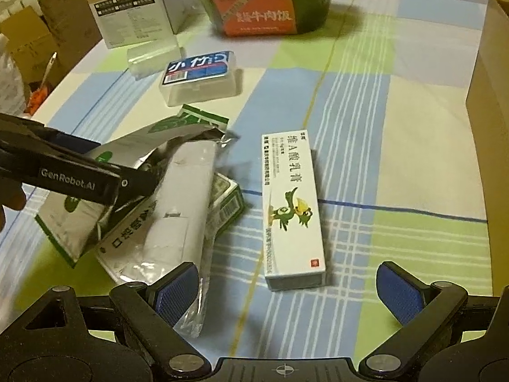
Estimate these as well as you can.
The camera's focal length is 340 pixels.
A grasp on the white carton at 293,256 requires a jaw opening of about 3.7 cm.
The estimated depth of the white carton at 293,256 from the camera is 20.8 cm.
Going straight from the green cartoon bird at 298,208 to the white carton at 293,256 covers 3.6 cm.
